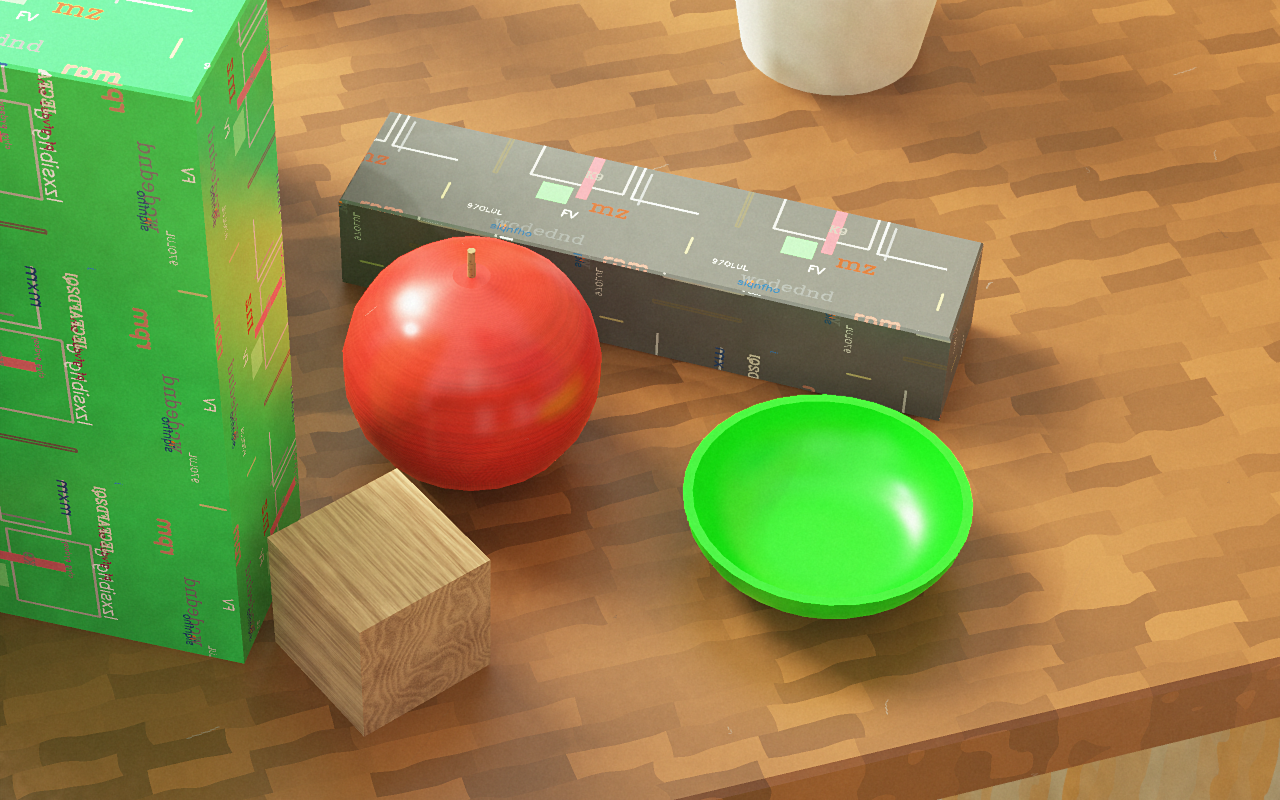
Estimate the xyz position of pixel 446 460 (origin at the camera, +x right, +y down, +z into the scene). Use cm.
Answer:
(-5.9, 1.8, 92.2)

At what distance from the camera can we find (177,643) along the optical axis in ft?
2.972

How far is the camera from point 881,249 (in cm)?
99.1

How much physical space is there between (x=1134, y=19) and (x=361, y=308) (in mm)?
364

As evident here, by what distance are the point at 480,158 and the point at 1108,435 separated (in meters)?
0.228

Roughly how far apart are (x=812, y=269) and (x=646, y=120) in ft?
0.444

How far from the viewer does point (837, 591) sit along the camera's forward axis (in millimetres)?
929

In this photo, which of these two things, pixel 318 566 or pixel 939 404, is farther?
pixel 939 404

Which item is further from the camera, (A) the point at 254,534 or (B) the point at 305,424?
(B) the point at 305,424

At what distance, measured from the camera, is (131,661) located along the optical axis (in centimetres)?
90.5

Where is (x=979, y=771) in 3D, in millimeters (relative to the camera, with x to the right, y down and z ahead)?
(102, 111, 910)

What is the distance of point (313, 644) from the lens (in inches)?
34.96

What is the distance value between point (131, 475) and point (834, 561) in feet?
0.724

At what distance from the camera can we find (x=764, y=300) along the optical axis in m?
0.974

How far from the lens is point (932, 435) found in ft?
3.113

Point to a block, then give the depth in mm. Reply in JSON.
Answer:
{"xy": [380, 600], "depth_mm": 864}

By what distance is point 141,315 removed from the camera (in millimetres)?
812

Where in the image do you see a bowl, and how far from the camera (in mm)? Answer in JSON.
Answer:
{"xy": [827, 505], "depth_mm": 955}

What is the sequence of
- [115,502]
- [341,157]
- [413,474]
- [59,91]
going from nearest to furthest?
[59,91]
[115,502]
[413,474]
[341,157]
